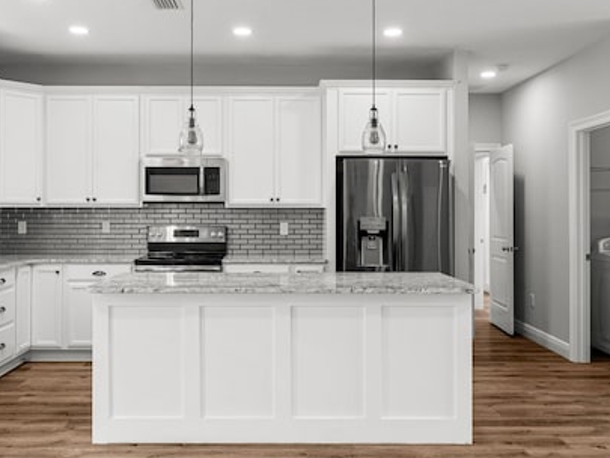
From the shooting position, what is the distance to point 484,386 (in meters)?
4.82

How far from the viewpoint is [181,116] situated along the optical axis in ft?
18.9

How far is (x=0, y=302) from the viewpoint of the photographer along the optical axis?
16.0 ft

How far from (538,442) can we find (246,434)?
1.61 metres

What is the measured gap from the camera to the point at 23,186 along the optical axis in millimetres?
5574

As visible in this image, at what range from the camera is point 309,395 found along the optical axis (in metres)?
3.54

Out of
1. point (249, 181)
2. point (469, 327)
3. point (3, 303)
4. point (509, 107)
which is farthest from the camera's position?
point (509, 107)

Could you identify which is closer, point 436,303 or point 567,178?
point 436,303

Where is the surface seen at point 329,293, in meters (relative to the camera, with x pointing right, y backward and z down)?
(0.13, -3.46, 0.34)

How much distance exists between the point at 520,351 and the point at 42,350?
13.9 ft

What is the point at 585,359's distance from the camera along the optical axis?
5.65 metres

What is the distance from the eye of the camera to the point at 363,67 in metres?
6.14

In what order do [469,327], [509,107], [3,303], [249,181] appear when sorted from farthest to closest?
[509,107] > [249,181] > [3,303] > [469,327]

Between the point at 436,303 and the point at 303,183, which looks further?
the point at 303,183

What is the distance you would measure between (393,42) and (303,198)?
5.08ft

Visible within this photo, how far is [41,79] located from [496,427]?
4975 millimetres

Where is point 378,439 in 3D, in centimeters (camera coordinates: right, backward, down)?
(39, -354, 113)

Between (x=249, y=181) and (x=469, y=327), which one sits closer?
(x=469, y=327)

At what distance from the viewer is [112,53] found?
560 centimetres

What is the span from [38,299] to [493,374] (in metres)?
3.79

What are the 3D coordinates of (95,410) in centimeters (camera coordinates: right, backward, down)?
(-113, -351, 98)

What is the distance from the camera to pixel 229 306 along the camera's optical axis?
3.51 metres

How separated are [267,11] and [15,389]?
10.7ft
